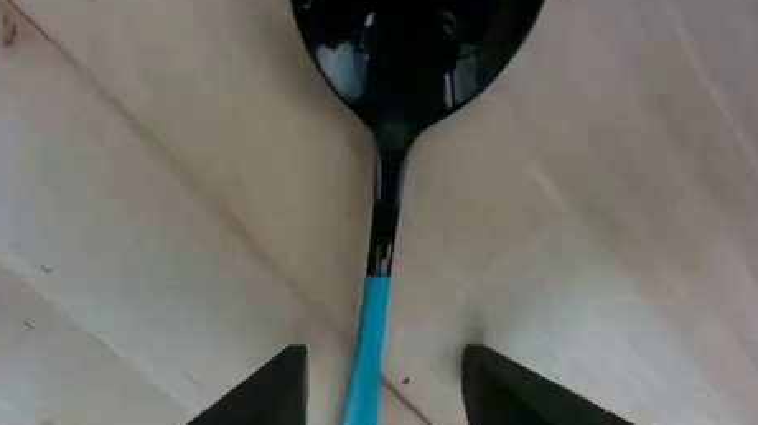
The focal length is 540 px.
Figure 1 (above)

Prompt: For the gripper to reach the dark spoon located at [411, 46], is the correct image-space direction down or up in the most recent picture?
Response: Up.

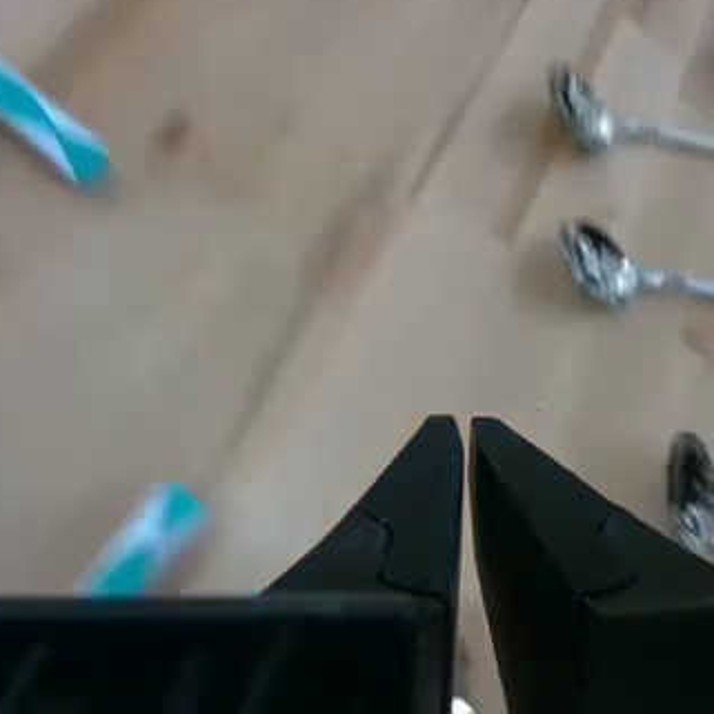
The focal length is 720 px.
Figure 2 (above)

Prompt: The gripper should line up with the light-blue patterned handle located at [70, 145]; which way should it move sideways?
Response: Left.

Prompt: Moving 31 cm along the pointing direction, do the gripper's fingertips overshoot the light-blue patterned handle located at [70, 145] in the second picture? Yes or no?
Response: Yes.

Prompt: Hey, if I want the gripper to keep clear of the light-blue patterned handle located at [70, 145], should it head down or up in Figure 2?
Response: Down.

